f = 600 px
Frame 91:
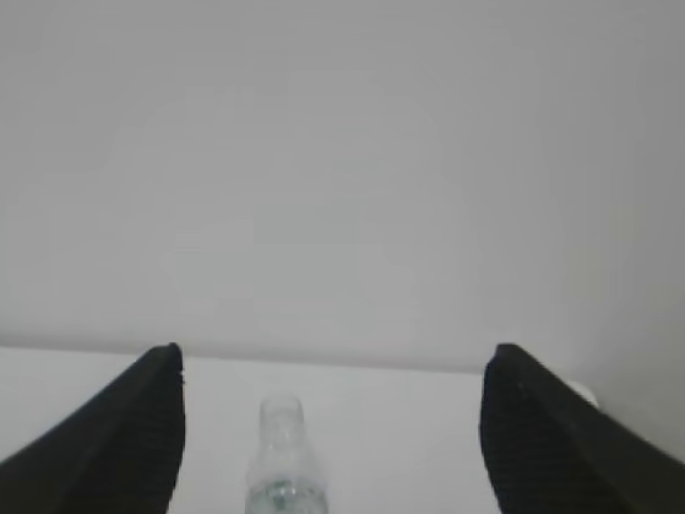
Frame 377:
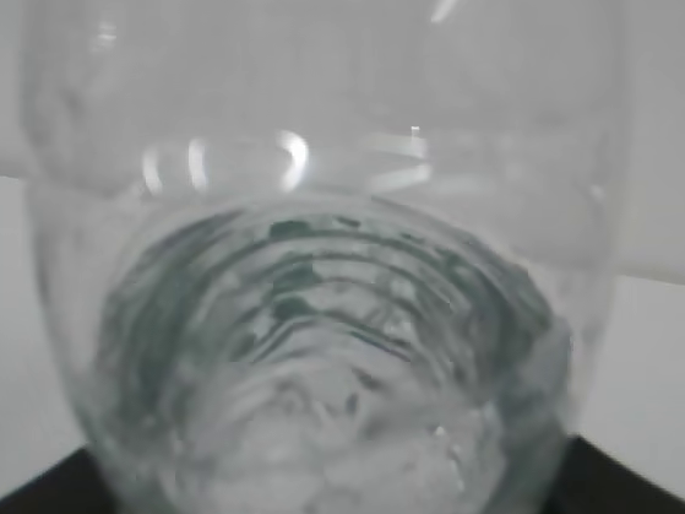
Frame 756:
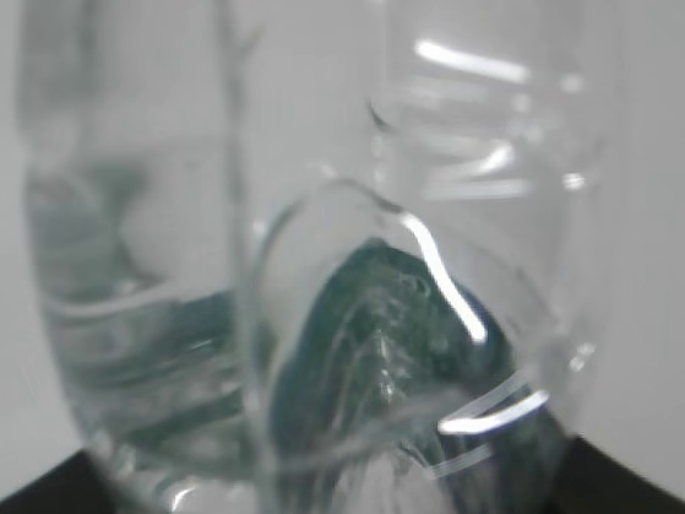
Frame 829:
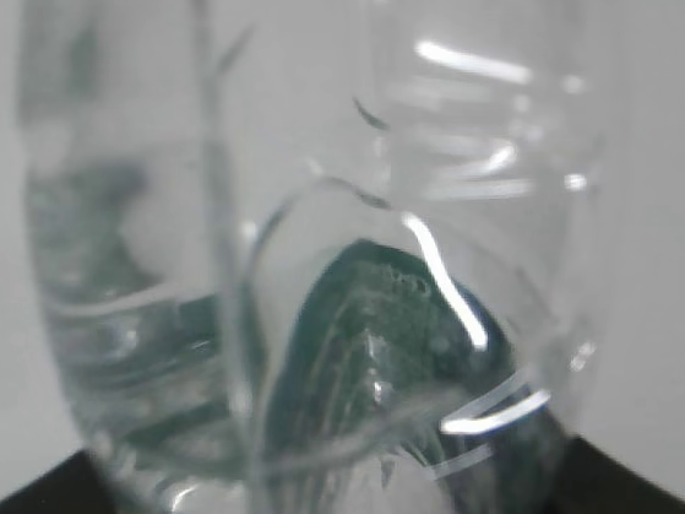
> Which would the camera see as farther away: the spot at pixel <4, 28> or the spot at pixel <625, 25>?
The spot at pixel <625, 25>.
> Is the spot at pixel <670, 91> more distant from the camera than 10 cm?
Yes.
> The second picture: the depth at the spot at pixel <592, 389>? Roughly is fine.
38 cm.
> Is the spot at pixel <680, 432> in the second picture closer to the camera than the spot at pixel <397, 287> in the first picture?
Yes.
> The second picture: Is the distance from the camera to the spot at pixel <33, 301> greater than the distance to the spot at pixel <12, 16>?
No.
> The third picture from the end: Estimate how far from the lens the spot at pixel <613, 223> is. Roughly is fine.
49 cm.
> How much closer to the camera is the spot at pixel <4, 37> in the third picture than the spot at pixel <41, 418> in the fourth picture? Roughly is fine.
5 cm.
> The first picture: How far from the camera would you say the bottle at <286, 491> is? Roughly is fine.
41 cm.
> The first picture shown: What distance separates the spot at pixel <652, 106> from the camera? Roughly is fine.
58 cm.
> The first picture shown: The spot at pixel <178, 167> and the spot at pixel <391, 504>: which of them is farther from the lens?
The spot at pixel <178, 167>.
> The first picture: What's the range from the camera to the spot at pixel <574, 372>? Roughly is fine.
74 cm.
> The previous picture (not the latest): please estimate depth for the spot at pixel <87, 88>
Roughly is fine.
28 cm.
